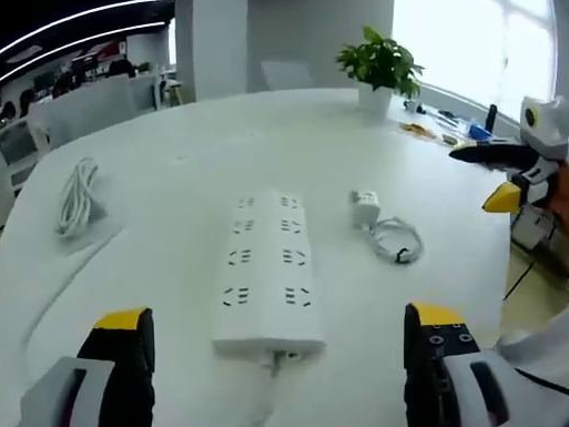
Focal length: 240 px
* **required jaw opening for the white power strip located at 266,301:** 8.7cm
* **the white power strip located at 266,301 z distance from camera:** 17.9cm
